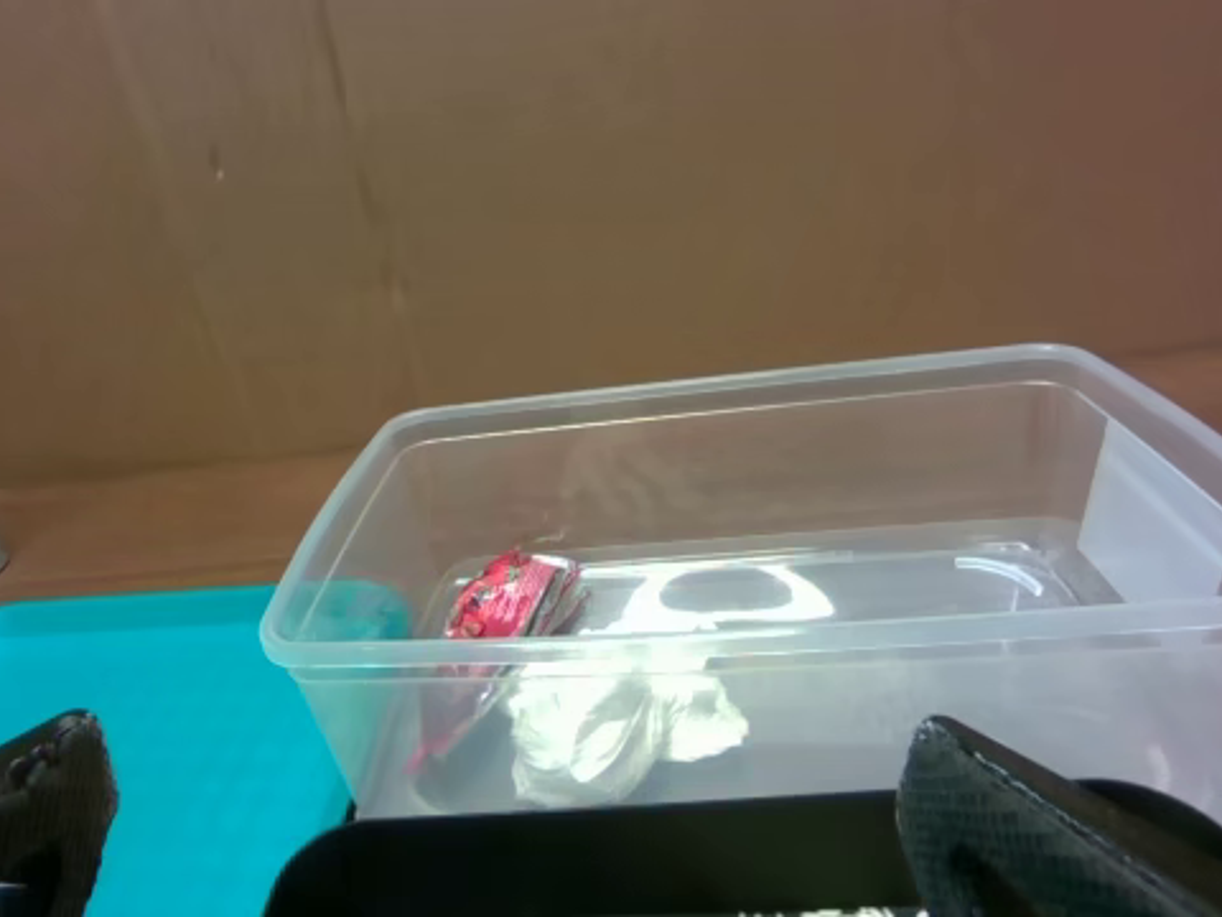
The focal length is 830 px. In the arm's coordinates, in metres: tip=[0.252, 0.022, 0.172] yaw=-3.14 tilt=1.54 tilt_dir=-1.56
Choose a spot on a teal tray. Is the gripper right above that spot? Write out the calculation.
Teal tray: pixel (148, 661)
Where the gripper would land: below the picture
Gap right in the picture ≈ -0.228 m
Gap up in the picture ≈ 0.276 m
Picture right, in the arm's axes = (cos(yaw), sin(yaw)) = (cos(-3.14), sin(-3.14)) = (-1.000, -0.002)
Picture up, in the arm's axes = (-sin(yaw), cos(yaw)) = (0.002, -1.000)
Move = gap right * picture right + gap up * picture up = -0.228 * (-1.000, -0.002) + 0.276 * (0.002, -1.000) = (0.229, -0.276) m
New position = tip + move = (0.252, 0.022) + (0.229, -0.276) = (0.481, -0.254) m
Distance to move = sqrt(0.229^2 + (-0.276)^2) = 0.359 m
Lined up (within 0.02 m)? 0.359 >= 0.02, so no
